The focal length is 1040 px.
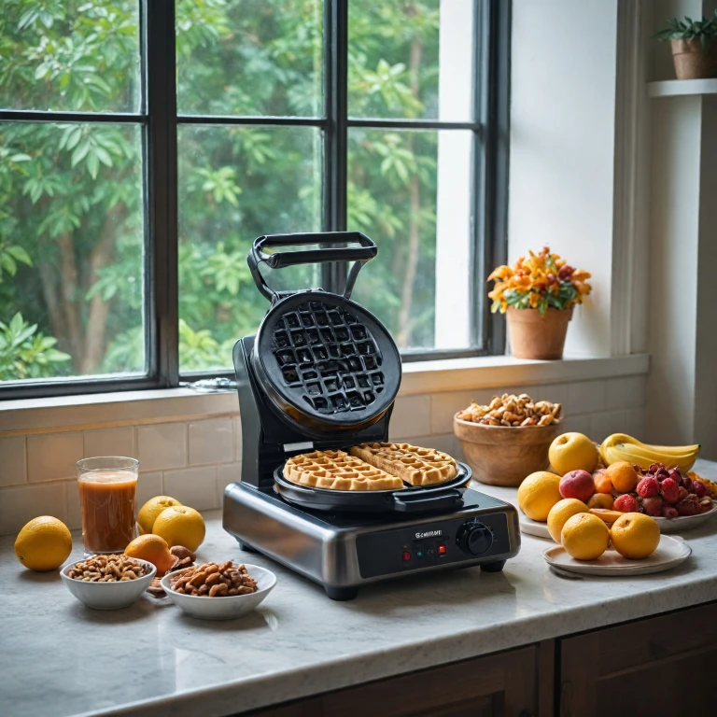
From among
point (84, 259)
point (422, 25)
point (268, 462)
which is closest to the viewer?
point (268, 462)

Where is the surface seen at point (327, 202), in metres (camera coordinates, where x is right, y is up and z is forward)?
(-0.08, 0.40, 2.64)

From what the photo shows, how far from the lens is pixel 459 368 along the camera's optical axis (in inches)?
104

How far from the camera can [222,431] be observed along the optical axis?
92.2 inches

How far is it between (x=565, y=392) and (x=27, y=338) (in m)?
1.39

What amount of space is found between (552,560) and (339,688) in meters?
0.53

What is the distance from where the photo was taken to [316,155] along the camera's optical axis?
2637 mm

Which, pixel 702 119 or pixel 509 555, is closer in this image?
pixel 509 555

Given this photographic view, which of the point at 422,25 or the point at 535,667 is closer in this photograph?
the point at 535,667

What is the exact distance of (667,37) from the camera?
261 centimetres

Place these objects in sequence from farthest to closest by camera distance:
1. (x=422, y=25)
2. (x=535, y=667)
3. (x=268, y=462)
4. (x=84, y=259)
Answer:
(x=422, y=25) → (x=84, y=259) → (x=268, y=462) → (x=535, y=667)

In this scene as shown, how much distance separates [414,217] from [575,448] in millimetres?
883

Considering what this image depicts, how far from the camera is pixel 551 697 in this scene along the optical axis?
1.71 meters

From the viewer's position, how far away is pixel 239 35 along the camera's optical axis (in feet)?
8.24

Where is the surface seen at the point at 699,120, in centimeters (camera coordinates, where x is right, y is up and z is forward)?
(88, 61, 265)

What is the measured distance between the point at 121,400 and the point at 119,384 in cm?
16

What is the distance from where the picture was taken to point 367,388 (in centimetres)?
201

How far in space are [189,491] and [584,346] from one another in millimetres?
1197

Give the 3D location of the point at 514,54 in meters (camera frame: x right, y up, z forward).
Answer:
(0.44, 0.85, 2.91)

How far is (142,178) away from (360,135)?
0.62 metres

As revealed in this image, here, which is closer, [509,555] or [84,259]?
[509,555]

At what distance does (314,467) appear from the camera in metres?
1.83

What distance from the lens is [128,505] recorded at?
1938 mm
